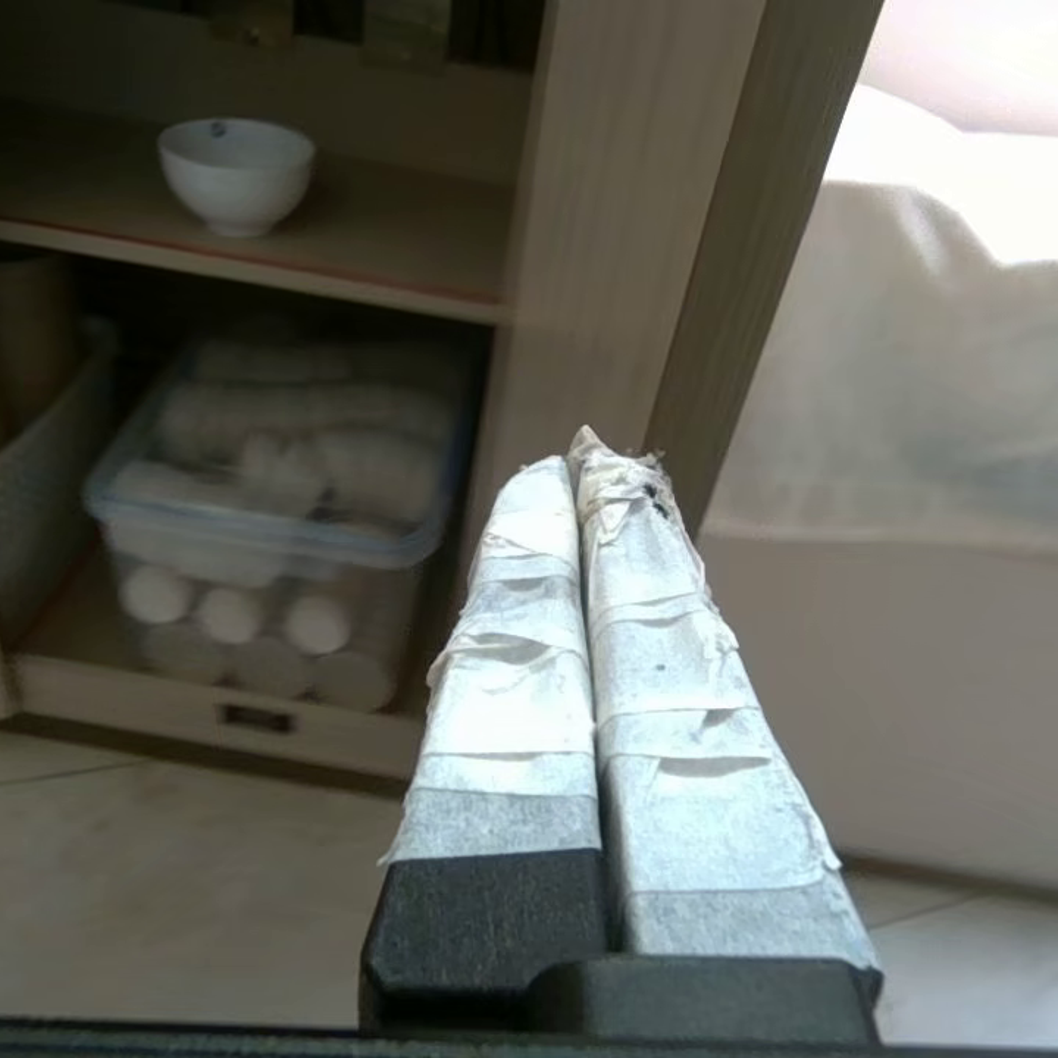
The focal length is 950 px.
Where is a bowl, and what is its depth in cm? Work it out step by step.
Position in the image: (235, 196)
Edge pixels: (163, 173), (308, 183)
Apparent size = sqrt((308 - 163)**2 + (183 - 173)**2) = 145 px
Actual size ~ 10.7 cm
Distance = focal length * actual size / apparent size = 950 * 10.7 / 145 = 70.1 cm
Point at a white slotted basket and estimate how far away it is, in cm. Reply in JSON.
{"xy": [19, 494], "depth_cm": 88.3}
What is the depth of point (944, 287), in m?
0.640
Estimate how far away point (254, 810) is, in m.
0.928
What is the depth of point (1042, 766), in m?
0.828
